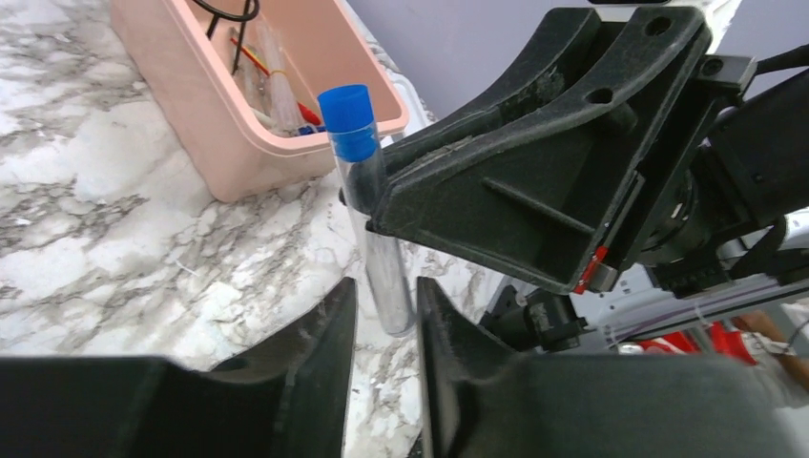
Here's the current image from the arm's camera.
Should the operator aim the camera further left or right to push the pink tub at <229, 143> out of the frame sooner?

right

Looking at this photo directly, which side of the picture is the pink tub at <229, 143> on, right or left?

left

